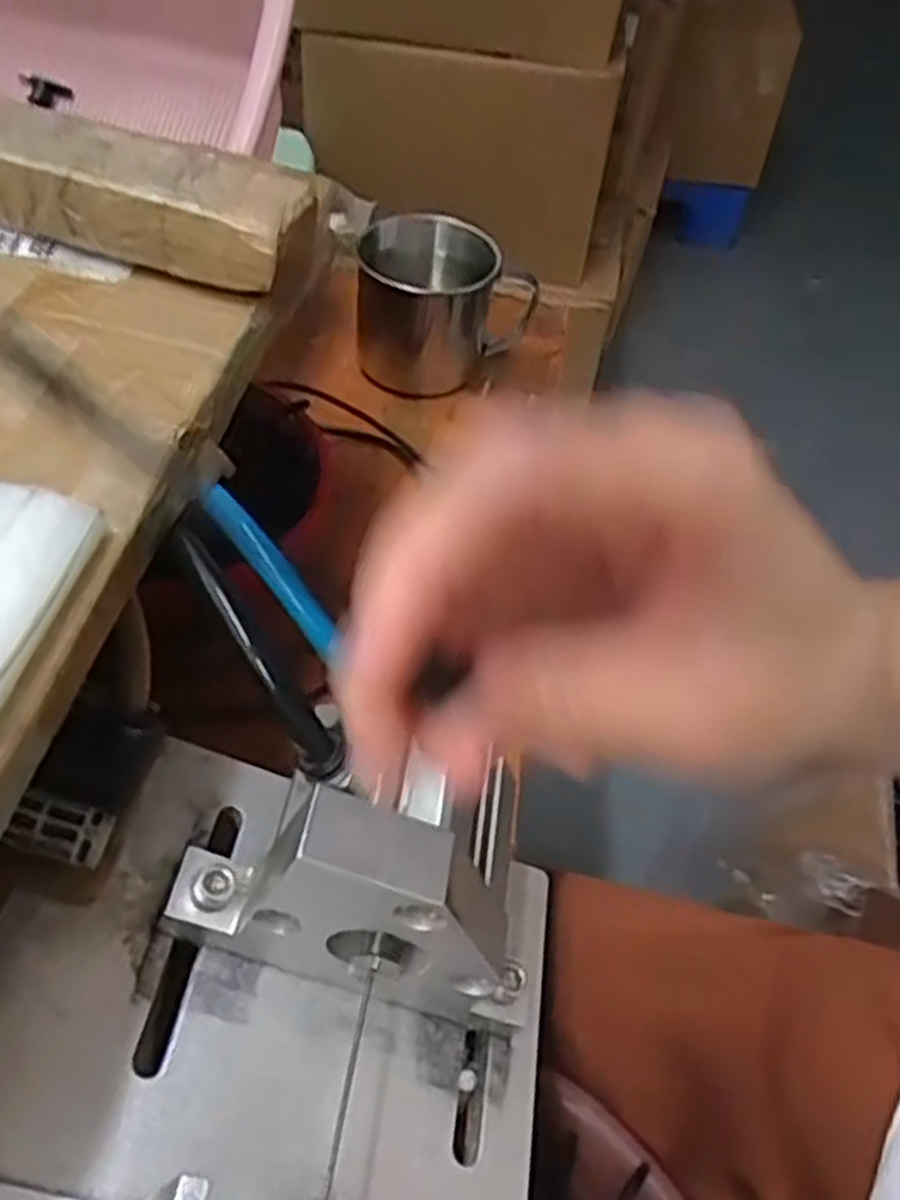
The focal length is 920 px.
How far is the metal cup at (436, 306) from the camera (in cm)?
49.9
